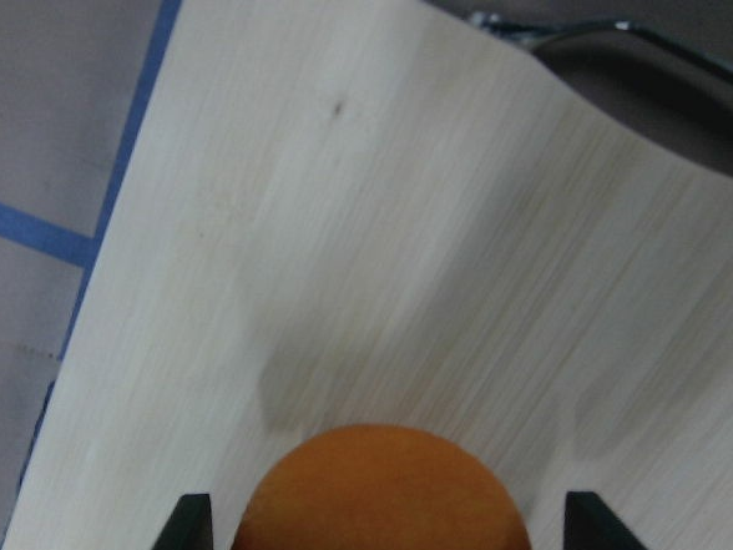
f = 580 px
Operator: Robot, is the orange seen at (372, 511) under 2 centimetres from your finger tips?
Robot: no
